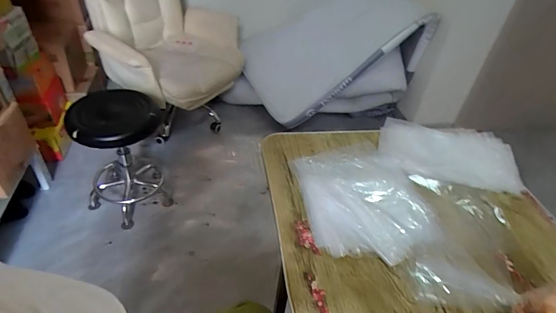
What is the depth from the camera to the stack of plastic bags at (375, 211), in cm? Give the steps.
Opposite edges: (355, 144), (393, 266)
True span across the view: about 24.3 cm
Span in the image = sqrt((393 - 355)^2 + (266 - 144)^2) = 128 px
Focal length: about 350 px
Depth = focal length * true span / span in the image = 350 * 24.3 / 128 = 66.4 cm
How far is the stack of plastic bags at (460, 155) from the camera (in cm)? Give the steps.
Opposite edges: (378, 141), (518, 169)
True span across the view: about 31.7 cm
Span in the image = sqrt((518 - 378)^2 + (169 - 141)^2) = 143 px
Depth = focal length * true span / span in the image = 350 * 31.7 / 143 = 77.6 cm
